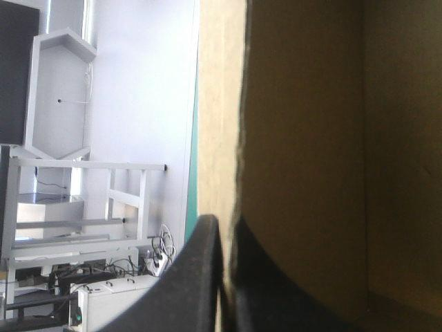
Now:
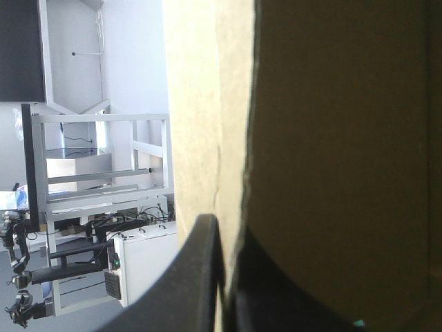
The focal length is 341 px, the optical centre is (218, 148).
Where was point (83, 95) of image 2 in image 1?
[63, 140]
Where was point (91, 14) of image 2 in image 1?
[82, 65]
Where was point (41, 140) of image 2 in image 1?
[15, 183]
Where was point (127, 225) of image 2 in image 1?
[93, 277]
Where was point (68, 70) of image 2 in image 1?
[51, 116]
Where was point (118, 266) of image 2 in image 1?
[79, 322]
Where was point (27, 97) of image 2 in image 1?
[6, 139]
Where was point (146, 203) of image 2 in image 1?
[116, 254]
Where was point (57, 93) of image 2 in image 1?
[37, 137]
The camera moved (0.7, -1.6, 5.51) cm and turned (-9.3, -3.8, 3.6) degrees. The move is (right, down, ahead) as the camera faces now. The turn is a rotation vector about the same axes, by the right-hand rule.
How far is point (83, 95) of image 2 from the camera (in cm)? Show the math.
In image 1: (63, 140)
Lens distortion: small
With the camera's turn undone = (63, 140) rotated by (9.3, 3.8, -3.6) degrees = (86, 94)
Shift in x = 86 - 83 = 3 px, too small to triangulate
Depth by eye: about 338.0 cm
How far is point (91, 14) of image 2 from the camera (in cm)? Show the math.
In image 1: (82, 65)
Lens distortion: small
With the camera's turn undone = (82, 65) rotated by (9.3, 3.8, -3.6) degrees = (95, 15)
Shift in x = 95 - 91 = 4 px, too small to triangulate
Depth by eye: about 342.7 cm
